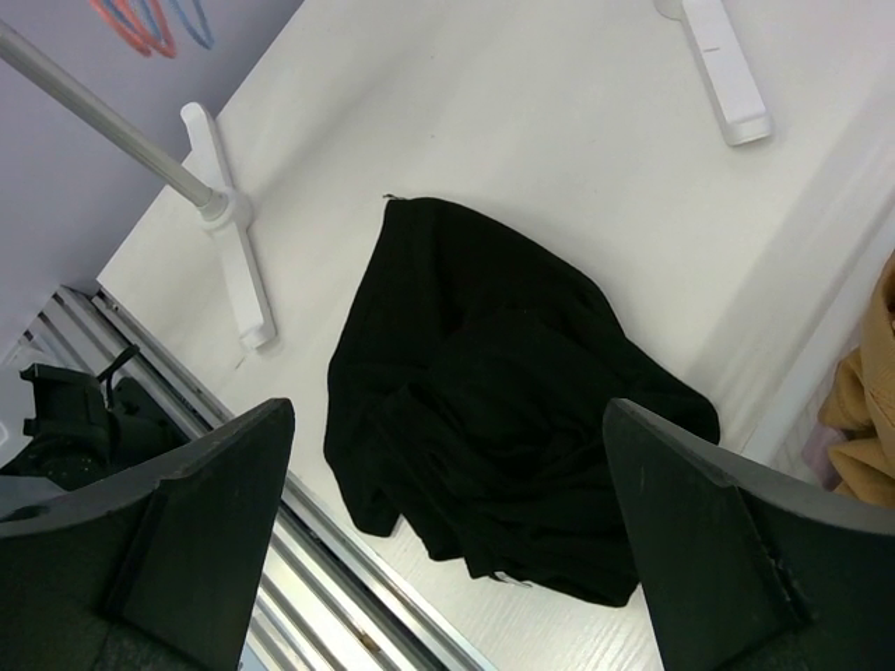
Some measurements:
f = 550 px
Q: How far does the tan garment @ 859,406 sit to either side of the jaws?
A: right: 206 mm
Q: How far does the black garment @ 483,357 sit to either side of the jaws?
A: right: 23 mm
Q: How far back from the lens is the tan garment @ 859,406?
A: ~272 mm
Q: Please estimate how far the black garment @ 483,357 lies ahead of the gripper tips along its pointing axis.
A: ~156 mm
